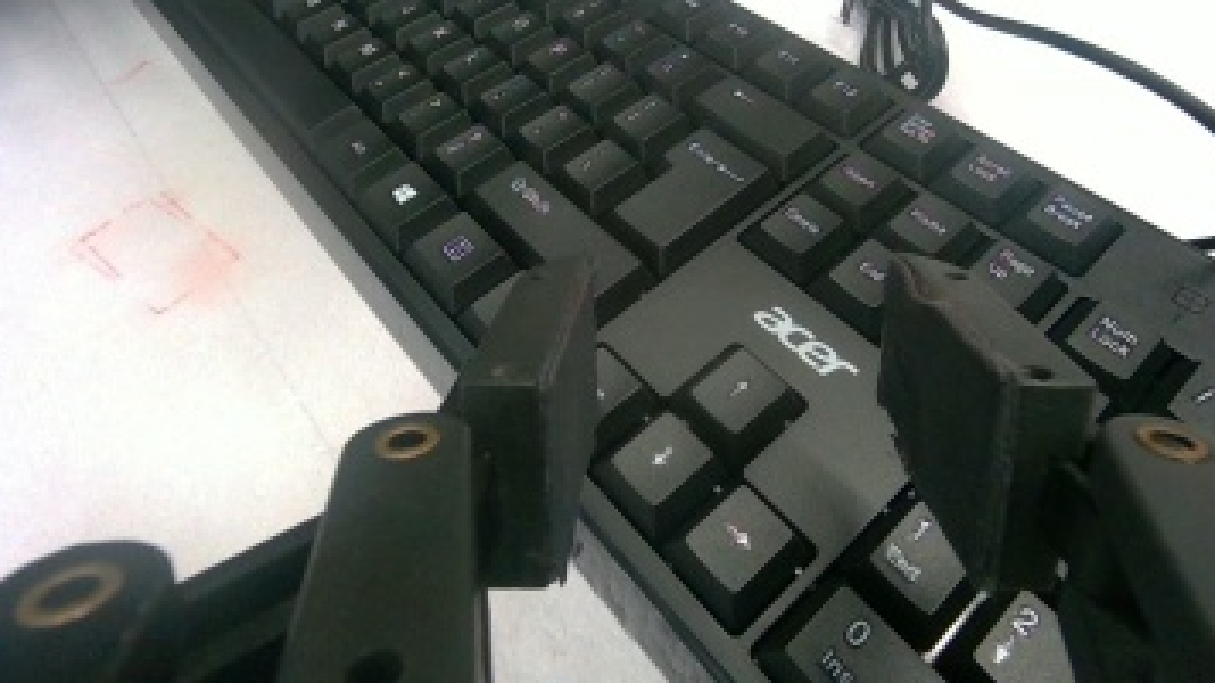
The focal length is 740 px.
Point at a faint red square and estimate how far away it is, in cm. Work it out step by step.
Location: (151, 247)
Endpoints: (126, 290), (185, 214)
Size in pixels = sqrt((185 - 126)^2 + (290 - 214)^2) = 96 px
Actual size ≈ 2.5 cm
Distance = focal length * actual size / size in pixels = 740 * 2.5 / 96 = 19.3 cm
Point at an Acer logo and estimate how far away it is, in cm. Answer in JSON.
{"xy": [773, 319], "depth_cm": 14.9}
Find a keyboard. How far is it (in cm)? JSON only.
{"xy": [523, 107], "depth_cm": 19.0}
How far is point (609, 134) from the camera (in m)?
0.186
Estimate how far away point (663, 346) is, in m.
0.147
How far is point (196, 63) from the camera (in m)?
0.248
